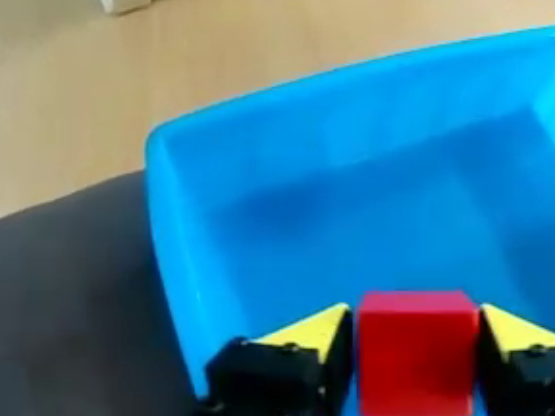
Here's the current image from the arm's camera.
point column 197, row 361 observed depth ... 12.5 cm
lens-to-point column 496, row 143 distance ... 20.9 cm
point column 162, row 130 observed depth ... 15.9 cm
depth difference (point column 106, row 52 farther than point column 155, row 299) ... 110.8 cm
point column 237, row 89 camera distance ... 115.7 cm
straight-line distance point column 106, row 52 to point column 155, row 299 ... 137.9 cm
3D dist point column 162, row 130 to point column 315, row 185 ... 8.7 cm
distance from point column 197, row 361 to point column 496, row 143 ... 19.6 cm
